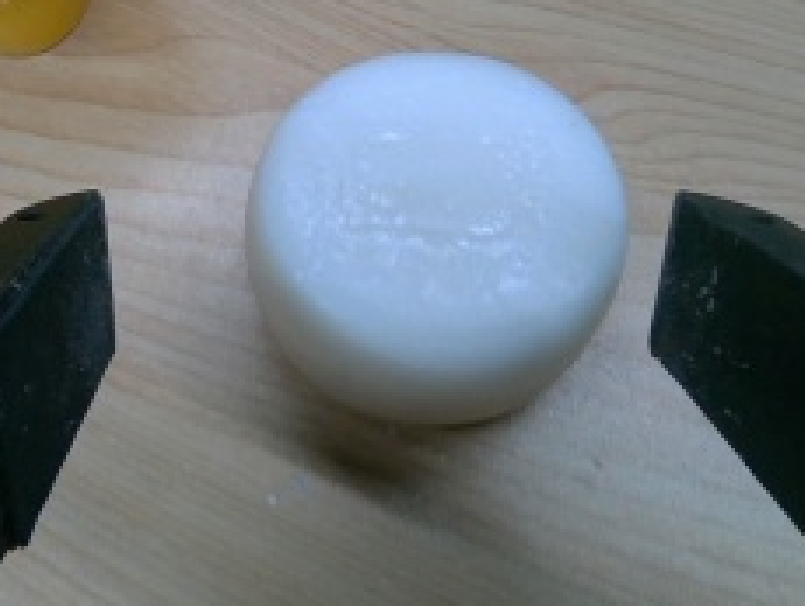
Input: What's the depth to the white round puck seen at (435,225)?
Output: 121 mm
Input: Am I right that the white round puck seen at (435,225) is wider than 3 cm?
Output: yep
